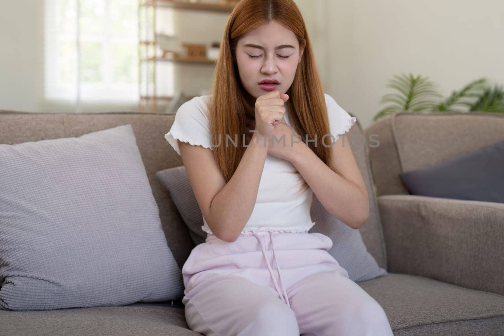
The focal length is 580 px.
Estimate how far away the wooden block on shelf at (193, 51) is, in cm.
511.7
